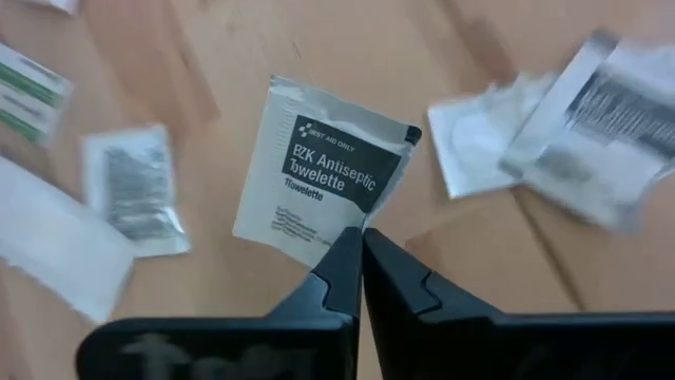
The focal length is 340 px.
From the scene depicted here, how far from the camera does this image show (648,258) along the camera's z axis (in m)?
0.114

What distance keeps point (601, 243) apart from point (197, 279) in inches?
6.00

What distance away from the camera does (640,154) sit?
112 mm

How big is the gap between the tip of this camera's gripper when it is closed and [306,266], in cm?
3.6

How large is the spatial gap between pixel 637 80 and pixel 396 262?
0.109m

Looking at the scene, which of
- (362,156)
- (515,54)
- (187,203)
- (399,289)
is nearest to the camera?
(399,289)

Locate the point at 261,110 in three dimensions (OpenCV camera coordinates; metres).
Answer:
(-0.031, -0.032, 0.143)

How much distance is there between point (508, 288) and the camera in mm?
121

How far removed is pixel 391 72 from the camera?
134 millimetres

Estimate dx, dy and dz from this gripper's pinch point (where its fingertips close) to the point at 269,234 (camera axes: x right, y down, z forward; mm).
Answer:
(-34, -2, 11)

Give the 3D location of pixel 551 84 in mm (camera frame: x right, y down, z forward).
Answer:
(77, -37, 122)

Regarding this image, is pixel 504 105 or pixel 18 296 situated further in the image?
pixel 18 296

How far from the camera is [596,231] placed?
11.7 cm

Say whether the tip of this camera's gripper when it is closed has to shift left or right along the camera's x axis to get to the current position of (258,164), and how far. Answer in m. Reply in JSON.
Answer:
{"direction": "left", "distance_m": 0.036}

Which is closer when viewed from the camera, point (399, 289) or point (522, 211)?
point (399, 289)

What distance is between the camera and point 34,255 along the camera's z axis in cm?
15.8

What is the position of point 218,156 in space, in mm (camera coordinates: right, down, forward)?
(-49, -13, 145)

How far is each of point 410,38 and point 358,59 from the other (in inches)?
0.86

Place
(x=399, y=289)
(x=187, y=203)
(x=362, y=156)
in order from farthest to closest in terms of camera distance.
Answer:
(x=187, y=203), (x=362, y=156), (x=399, y=289)

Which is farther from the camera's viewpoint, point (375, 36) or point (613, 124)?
point (375, 36)

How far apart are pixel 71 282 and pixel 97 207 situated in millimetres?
36

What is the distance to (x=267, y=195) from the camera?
0.117 m

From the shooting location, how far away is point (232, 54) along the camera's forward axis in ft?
0.484

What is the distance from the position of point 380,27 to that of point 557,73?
6.7 cm

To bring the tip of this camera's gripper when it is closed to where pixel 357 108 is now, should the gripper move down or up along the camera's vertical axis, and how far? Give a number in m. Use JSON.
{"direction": "up", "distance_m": 0.042}

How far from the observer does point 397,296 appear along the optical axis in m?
0.070
